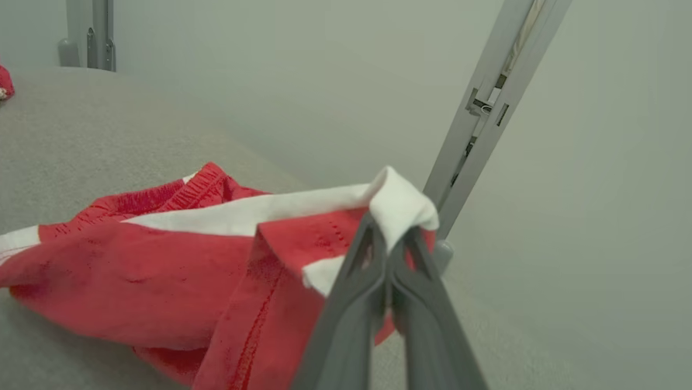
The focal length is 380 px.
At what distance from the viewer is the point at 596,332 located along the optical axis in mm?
558

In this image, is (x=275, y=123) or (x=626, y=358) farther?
(x=275, y=123)

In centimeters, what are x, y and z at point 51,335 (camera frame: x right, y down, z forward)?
(-17.4, 8.3, 23.6)

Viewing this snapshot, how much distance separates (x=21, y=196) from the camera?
12.58 inches

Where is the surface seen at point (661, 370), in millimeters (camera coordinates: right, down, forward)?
(461, 259, 520)

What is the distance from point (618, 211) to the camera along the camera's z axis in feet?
1.631

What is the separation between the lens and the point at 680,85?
419 mm

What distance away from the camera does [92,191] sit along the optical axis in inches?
13.66

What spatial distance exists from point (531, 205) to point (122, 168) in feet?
1.744

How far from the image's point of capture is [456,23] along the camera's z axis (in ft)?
1.812

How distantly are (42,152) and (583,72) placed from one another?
618 mm

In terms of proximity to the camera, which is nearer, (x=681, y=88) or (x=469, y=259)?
(x=681, y=88)

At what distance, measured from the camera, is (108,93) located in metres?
0.522

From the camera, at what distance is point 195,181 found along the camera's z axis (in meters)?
0.318

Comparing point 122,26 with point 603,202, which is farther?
point 122,26

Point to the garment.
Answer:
[188,269]

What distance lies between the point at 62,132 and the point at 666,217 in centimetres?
72.1

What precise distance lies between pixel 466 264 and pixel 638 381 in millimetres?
305
